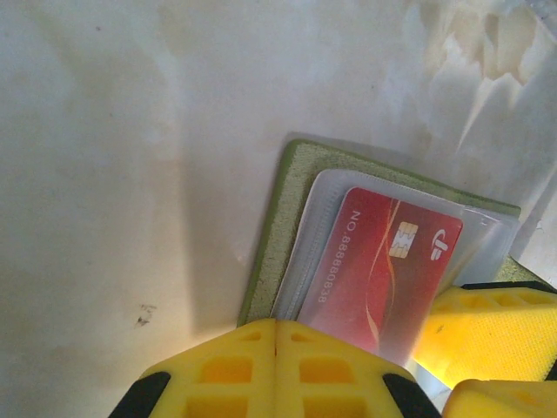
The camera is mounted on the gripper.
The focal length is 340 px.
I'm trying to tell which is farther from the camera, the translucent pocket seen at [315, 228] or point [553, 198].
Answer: point [553, 198]
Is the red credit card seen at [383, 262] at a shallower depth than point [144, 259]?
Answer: No
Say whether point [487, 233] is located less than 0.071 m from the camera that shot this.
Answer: No
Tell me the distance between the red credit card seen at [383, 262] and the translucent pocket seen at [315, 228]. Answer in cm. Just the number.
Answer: 3
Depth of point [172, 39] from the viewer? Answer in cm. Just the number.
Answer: 6
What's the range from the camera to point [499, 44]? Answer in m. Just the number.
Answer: 0.12
